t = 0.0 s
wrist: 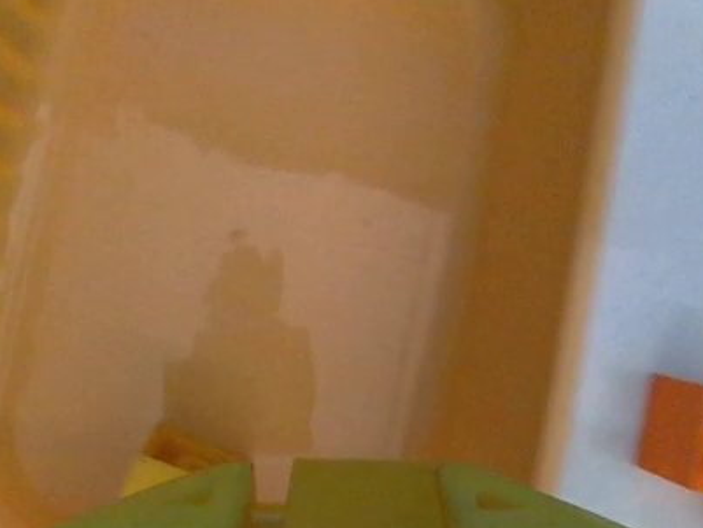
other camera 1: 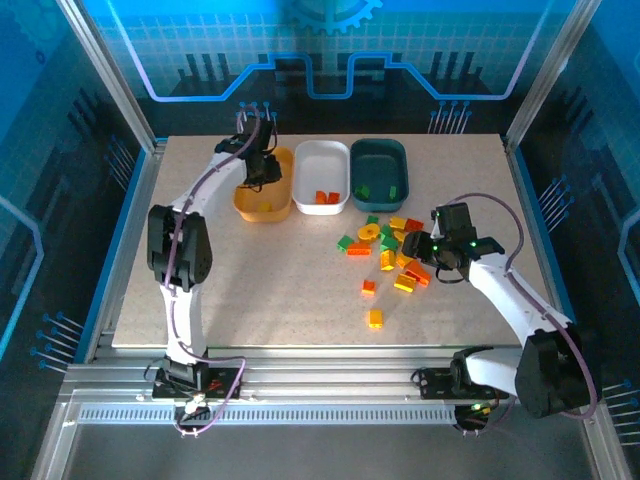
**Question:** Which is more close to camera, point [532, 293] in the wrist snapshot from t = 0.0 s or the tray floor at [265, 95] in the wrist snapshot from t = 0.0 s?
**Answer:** point [532, 293] in the wrist snapshot from t = 0.0 s

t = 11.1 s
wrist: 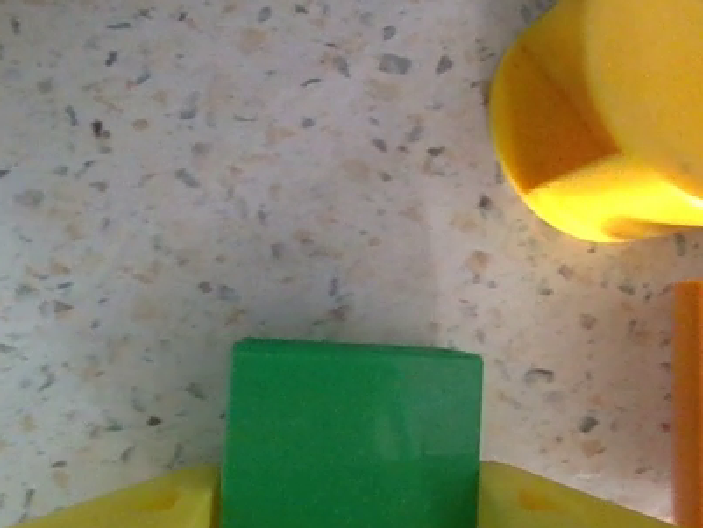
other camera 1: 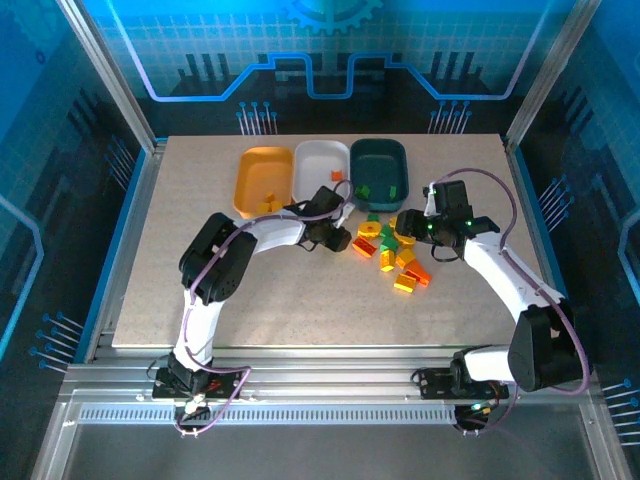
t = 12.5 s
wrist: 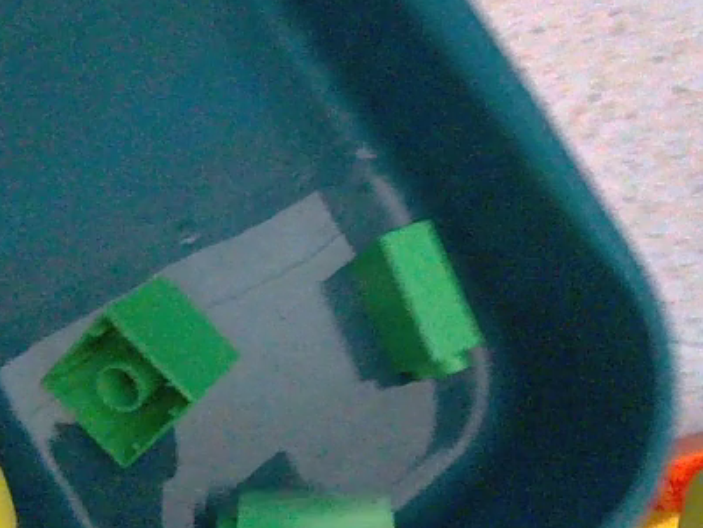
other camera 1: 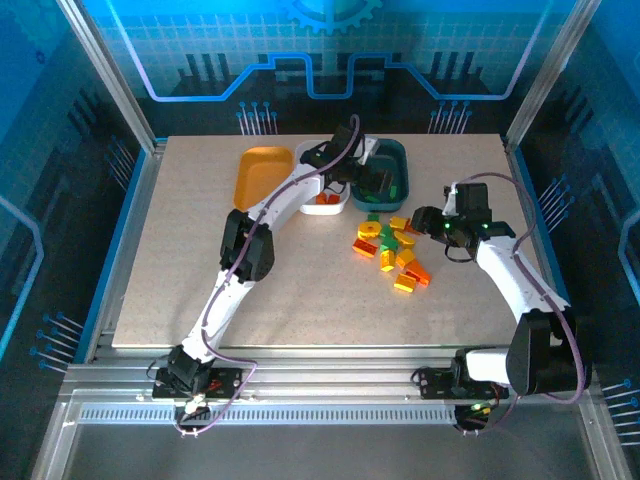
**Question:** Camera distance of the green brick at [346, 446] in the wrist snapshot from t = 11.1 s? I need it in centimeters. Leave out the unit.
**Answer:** 8.2

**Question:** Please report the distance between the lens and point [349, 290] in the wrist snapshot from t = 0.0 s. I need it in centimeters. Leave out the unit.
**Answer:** 21.8

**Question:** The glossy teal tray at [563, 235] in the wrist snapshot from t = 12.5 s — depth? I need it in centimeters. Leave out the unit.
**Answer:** 18.4

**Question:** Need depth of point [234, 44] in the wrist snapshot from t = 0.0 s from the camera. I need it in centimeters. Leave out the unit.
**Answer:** 21.0

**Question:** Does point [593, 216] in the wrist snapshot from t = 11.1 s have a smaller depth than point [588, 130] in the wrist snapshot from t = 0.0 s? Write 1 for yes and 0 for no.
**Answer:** 1

